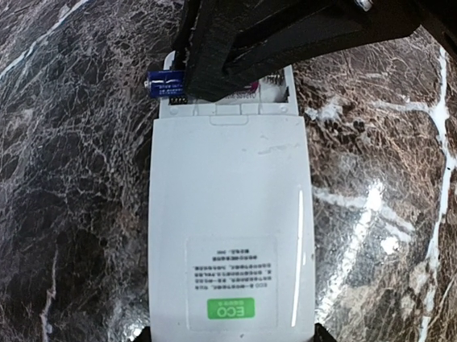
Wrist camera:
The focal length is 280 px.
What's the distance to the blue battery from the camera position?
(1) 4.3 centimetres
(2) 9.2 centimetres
(2) 9.2 centimetres
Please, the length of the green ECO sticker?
1.5 centimetres
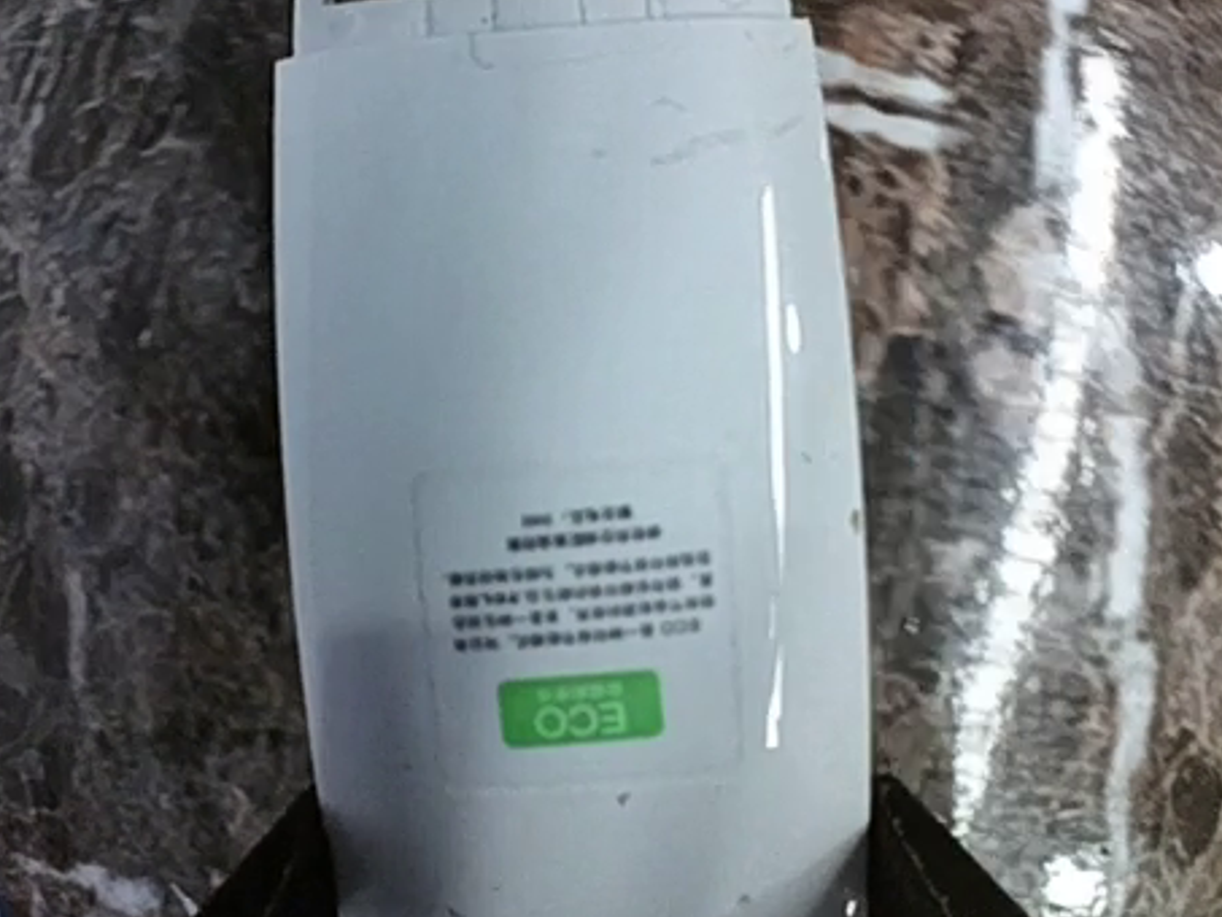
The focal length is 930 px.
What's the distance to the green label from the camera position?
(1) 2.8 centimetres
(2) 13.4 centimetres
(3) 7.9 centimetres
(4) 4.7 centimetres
(3) 7.9 centimetres
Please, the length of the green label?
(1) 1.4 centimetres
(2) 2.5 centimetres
(1) 1.4 centimetres
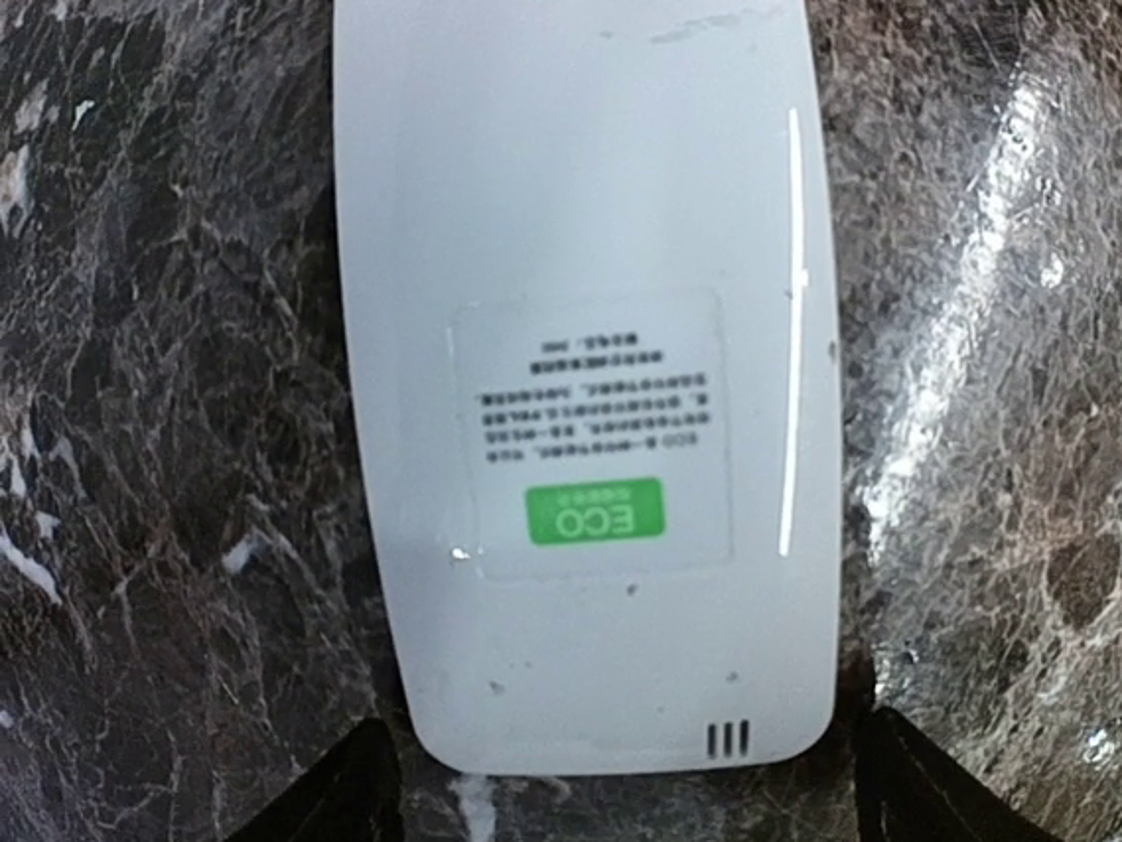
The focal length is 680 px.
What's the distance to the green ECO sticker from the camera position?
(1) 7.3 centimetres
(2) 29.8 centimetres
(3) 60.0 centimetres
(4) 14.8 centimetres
(1) 7.3 centimetres
